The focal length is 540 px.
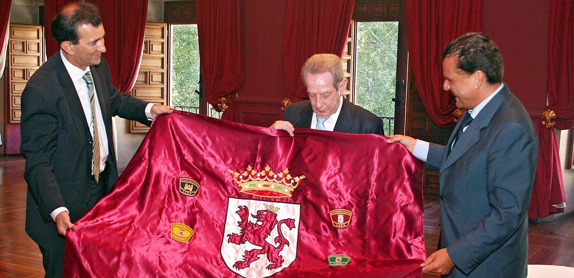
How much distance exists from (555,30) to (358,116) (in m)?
3.68

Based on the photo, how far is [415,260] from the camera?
92.2 inches

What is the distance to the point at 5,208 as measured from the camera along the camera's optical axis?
19.7ft

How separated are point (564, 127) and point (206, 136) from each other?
175 inches

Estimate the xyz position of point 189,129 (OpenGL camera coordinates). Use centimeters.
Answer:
(-49, 5, -268)

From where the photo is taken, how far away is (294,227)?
247 centimetres

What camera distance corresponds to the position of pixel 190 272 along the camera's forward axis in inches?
92.4

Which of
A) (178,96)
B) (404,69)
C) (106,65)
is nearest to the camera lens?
(106,65)

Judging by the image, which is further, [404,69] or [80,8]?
[404,69]

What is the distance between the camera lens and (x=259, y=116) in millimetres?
7242

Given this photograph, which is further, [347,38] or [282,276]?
[347,38]

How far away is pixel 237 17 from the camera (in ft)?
23.6

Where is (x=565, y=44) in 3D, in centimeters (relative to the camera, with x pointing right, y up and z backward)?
(284, 96, -551)

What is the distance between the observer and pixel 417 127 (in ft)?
22.9

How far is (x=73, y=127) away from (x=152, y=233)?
59cm

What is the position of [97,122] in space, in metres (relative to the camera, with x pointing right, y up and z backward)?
(-0.92, 0.08, -2.62)

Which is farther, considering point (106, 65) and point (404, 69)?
point (404, 69)

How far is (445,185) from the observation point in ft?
6.83

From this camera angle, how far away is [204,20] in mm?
7430

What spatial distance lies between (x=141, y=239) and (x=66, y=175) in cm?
46

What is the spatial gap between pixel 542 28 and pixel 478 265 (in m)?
4.50

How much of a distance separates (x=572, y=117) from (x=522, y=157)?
4.30m

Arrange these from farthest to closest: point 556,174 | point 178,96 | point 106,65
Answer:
point 178,96
point 556,174
point 106,65
